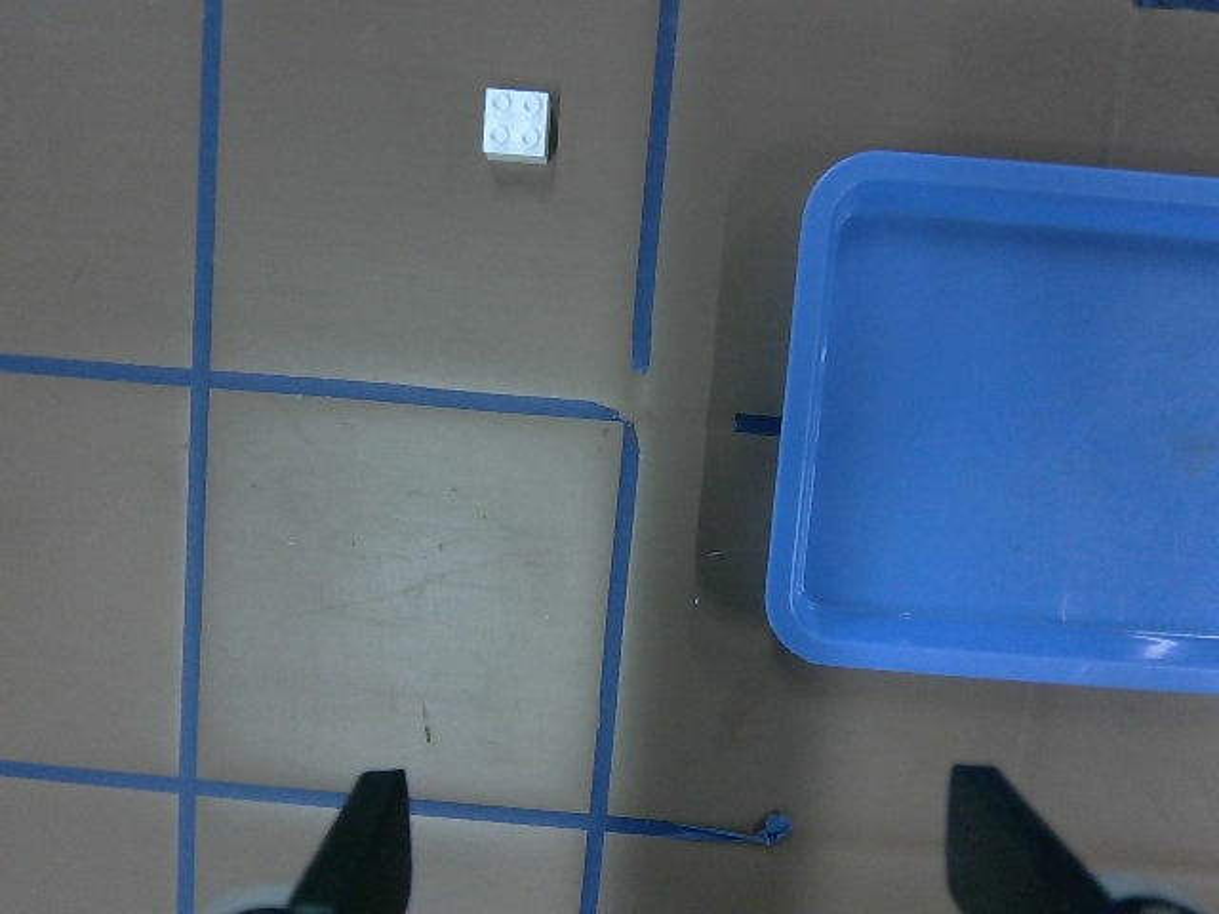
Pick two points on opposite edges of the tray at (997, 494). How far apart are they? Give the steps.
True span ≈ 26.4 cm
Edges: (989, 677), (1029, 164)
Apparent span = √((1029 - 989)² + (677 - 164)²) = 515 px
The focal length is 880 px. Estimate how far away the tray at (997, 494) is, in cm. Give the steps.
Depth = focal length × true span / apparent span = 880 × 26.4 / 515 = 45.1 cm
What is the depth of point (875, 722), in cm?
50.4
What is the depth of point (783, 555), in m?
0.460
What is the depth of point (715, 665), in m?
0.502
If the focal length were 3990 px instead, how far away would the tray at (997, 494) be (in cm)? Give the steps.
Depth = focal length × true span / apparent span = 3990 × 26.4 / 515 = 204.5 cm
